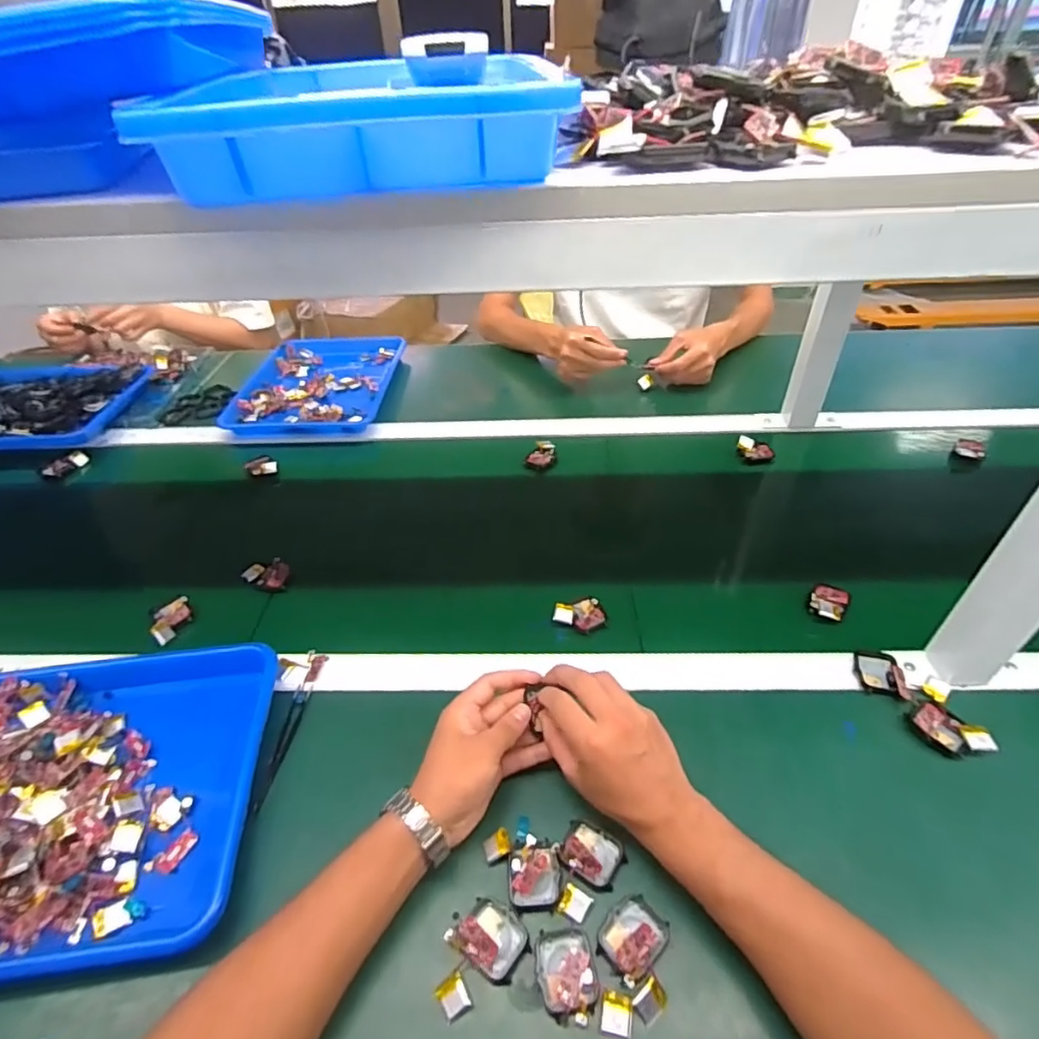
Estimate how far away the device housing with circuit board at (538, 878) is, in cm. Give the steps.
Endpoints: (529, 835), (529, 911)
True size ~ 5.8 cm
Size in the image = 911 - 835 = 76 px
Focal length ~ 580 px
Depth = focal length * true size / size in the image = 580 * 5.8 / 76 = 44.3 cm
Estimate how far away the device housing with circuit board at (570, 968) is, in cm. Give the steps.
Endpoints: (556, 930), (574, 1014)
True size ~ 5.9 cm
Size in the image = sqrt((574 - 556)**2 + (1014 - 930)**2) = 86 px
Depth = focal length * true size / size in the image = 580 * 5.9 / 86 = 39.8 cm
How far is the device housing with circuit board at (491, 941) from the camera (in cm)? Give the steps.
Endpoints: (454, 915), (515, 968)
True size ~ 5.7 cm
Size in the image = sqrt((515 - 454)**2 + (968 - 915)**2) = 81 px
Depth = focal length * true size / size in the image = 580 * 5.7 / 81 = 40.8 cm
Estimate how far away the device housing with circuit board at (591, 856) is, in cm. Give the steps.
Endpoints: (562, 839), (617, 871)
True size ~ 4.8 cm
Size in the image = sqrt((617 - 562)**2 + (871 - 839)**2) = 64 px
Depth = focal length * true size / size in the image = 580 * 4.8 / 64 = 43.5 cm
